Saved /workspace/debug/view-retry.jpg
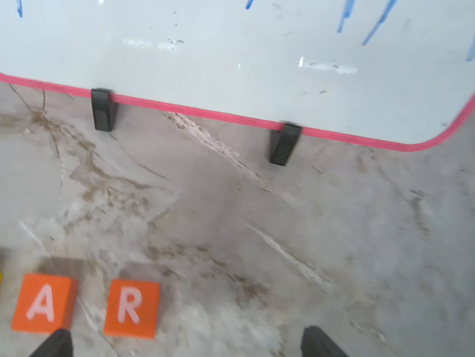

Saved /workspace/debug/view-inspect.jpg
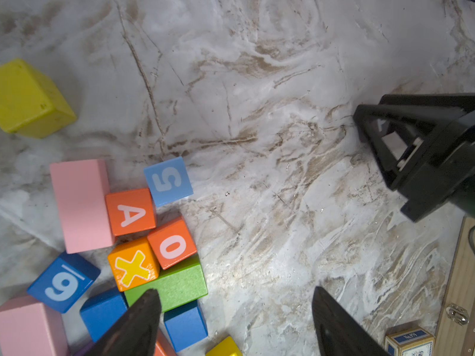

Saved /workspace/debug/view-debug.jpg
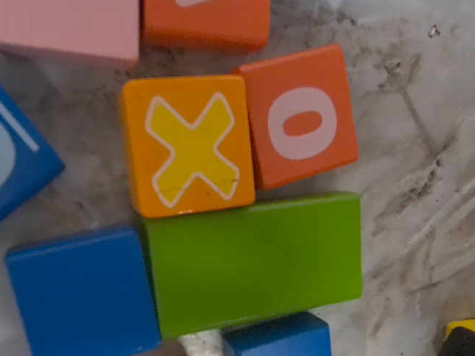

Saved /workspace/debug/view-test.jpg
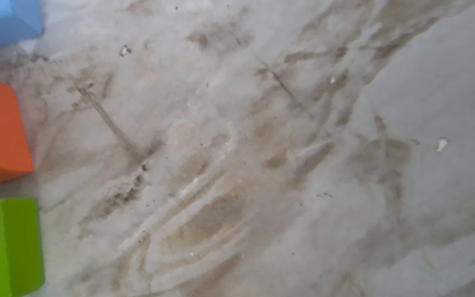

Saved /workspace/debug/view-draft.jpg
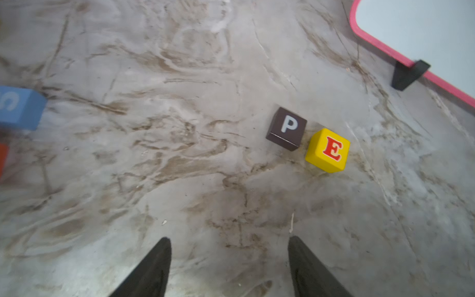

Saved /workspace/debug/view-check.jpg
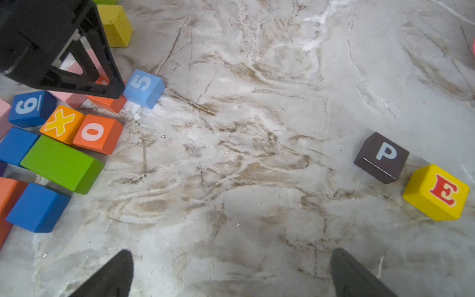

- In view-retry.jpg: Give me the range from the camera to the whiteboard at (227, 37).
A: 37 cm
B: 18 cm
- B
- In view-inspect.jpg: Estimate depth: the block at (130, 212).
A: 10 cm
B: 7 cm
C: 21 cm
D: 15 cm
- D
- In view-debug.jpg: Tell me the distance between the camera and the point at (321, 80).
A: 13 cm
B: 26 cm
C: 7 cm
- A
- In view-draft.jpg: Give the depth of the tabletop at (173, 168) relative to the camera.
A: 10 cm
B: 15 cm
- B
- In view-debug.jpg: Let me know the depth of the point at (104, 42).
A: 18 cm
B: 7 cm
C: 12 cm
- C
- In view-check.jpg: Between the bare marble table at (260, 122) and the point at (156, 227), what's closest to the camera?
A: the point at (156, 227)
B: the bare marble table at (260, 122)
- A
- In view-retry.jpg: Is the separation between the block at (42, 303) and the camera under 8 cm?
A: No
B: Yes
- A
